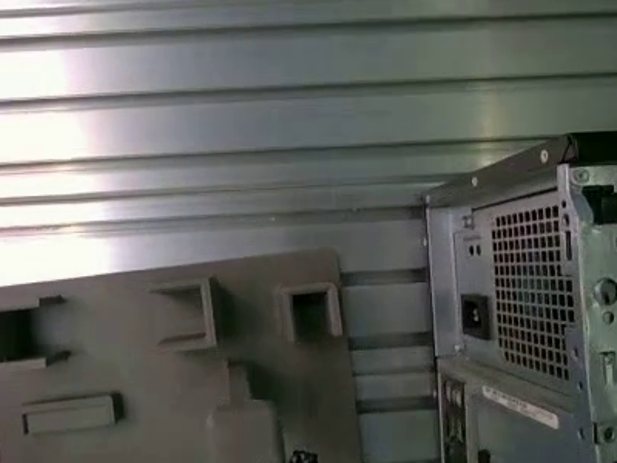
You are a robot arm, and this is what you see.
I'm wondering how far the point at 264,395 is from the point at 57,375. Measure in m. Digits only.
0.125
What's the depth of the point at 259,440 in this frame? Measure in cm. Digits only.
22.9
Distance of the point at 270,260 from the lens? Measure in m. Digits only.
0.372
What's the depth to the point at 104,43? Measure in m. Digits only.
0.374
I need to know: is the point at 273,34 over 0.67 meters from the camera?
No
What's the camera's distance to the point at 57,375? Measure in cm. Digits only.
35.0
